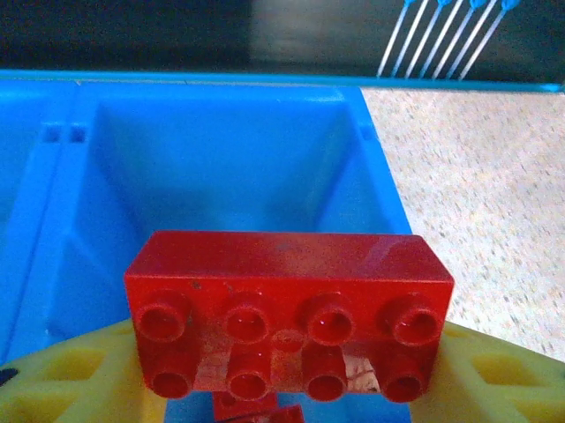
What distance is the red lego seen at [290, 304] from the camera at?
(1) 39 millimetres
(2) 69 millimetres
2
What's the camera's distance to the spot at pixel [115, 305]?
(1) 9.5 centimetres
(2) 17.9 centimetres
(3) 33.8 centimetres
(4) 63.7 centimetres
2
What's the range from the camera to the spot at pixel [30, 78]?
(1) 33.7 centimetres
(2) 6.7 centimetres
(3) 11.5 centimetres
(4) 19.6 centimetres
1
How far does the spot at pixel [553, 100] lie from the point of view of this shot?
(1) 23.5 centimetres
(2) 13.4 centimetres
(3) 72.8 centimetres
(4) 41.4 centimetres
4
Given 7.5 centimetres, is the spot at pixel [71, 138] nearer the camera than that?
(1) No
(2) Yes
1
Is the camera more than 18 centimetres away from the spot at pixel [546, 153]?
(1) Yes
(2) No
1
